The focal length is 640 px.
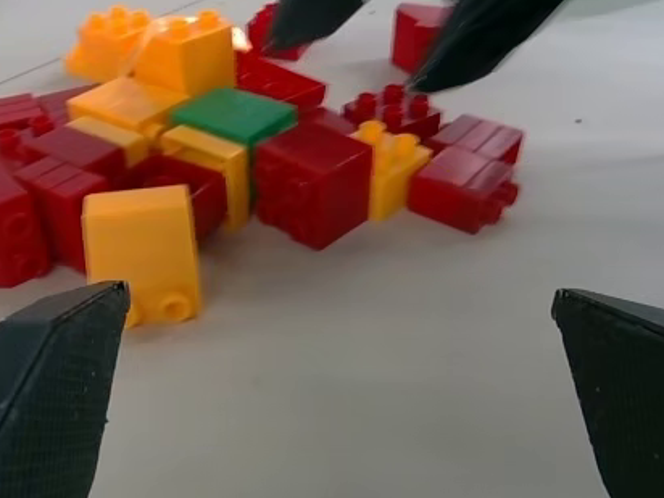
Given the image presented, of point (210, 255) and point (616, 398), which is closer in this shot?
point (616, 398)

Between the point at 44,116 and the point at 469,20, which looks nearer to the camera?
the point at 469,20

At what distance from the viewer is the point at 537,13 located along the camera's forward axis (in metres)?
0.21

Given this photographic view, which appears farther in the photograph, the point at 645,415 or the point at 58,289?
the point at 58,289

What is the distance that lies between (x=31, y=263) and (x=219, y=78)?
116mm

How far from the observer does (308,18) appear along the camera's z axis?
263mm

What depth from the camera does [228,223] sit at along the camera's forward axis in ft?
0.79

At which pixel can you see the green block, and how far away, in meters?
(232, 113), 0.247 meters

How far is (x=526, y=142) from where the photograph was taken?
1.004ft

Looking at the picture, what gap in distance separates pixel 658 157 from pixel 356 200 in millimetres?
154

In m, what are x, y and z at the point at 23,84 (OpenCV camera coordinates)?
(-0.169, -0.090, 0.339)

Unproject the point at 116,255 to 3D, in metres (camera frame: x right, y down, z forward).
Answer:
(-0.064, 0.002, 0.187)

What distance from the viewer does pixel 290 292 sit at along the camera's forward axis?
215mm

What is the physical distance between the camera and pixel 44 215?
0.682ft

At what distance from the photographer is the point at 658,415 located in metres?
0.08

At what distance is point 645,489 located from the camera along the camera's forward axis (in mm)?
77

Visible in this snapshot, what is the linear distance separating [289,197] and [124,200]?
2.42 inches
